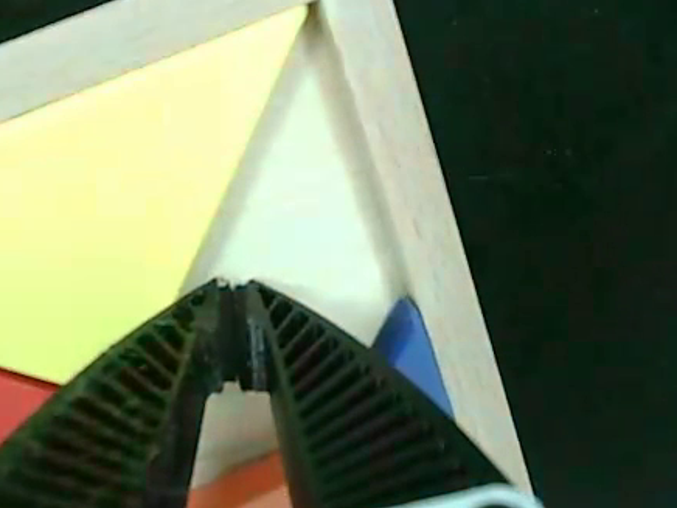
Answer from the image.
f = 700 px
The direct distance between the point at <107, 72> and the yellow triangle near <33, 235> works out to 3.1 cm.
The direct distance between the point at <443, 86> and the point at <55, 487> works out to 8.9 cm.
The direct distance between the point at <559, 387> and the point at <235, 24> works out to 9.9 cm.
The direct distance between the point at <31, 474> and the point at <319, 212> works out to 6.6 cm.
